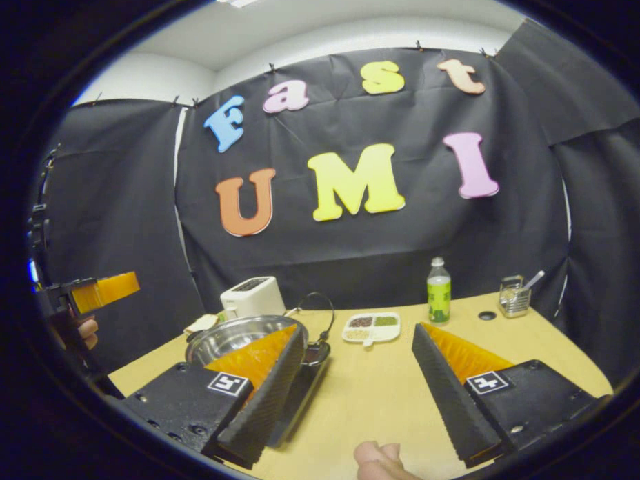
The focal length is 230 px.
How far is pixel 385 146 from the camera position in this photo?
78.2 cm

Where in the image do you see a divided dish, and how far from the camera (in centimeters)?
(372, 327), 56.2 centimeters

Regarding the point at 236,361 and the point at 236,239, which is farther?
the point at 236,239

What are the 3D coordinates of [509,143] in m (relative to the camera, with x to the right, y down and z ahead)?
(0.753, -0.470, 0.576)

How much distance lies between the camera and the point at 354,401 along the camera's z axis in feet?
0.974

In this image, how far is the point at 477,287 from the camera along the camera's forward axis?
0.689m

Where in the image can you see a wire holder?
(514,297)

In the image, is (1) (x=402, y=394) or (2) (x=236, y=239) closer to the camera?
(1) (x=402, y=394)

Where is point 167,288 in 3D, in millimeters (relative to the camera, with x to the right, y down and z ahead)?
(-712, 239, 816)

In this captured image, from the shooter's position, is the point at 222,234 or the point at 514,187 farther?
the point at 222,234

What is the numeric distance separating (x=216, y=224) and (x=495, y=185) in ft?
3.920

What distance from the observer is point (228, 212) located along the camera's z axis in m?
0.917

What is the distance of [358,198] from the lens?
0.836 metres

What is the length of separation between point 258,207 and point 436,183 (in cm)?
72.0

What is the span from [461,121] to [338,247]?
79.9 centimetres

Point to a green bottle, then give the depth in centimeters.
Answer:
[438, 292], 48.5 centimeters

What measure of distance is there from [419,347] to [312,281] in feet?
2.585

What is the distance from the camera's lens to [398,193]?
0.783 metres

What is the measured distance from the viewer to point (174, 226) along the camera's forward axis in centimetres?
87.9

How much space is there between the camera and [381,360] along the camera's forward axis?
416 mm
